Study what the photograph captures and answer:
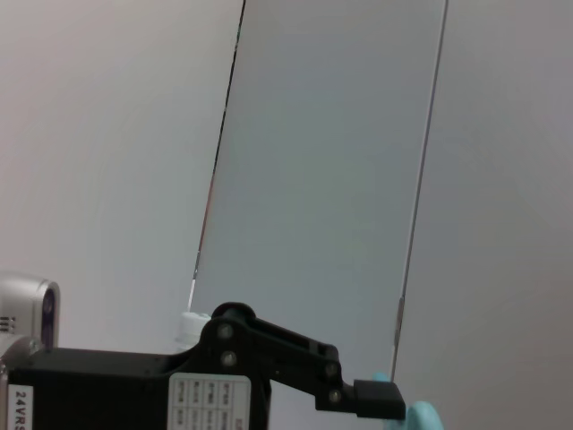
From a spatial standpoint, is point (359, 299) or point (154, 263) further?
point (154, 263)

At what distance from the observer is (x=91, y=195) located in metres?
0.735

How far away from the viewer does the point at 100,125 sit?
2.416 ft

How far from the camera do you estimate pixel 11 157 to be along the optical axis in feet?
2.197

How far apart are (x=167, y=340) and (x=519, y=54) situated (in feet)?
1.997

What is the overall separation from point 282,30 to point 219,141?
0.638 ft

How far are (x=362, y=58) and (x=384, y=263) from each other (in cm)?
25.3

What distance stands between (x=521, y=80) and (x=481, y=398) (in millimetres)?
284

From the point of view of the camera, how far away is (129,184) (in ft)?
2.513

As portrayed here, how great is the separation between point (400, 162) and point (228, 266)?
31.5 cm

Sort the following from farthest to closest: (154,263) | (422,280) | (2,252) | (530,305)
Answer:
(154,263) → (2,252) → (422,280) → (530,305)

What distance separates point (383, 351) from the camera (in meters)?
0.551

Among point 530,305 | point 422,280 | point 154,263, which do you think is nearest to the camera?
point 530,305

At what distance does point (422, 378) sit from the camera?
514mm

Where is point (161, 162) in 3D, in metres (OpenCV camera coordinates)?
(-0.192, -0.079, 0.796)

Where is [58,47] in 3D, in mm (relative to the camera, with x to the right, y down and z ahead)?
(-297, -214, 697)

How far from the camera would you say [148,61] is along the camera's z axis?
0.775 meters

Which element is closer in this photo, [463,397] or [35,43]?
[463,397]

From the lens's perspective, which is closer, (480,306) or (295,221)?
(480,306)

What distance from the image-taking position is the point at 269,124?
769 mm

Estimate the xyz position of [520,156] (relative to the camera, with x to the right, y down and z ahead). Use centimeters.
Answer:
(20.1, -5.3, 48.2)

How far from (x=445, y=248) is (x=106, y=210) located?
46.3 cm

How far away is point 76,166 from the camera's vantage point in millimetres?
719
